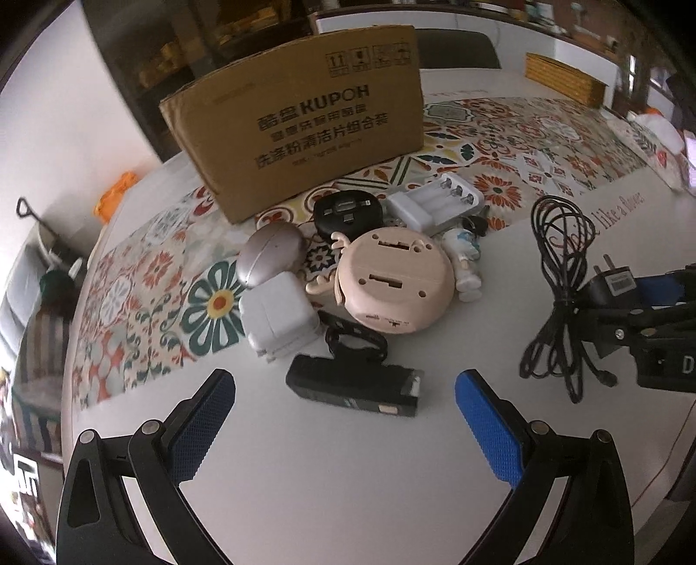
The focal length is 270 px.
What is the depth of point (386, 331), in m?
0.145
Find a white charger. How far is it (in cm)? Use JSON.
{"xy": [279, 316], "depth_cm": 15.4}
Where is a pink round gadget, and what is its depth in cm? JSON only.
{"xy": [395, 277], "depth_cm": 14.4}
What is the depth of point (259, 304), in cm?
16.1
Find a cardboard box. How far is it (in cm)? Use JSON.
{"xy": [288, 118], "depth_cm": 18.3}
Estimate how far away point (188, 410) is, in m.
0.073
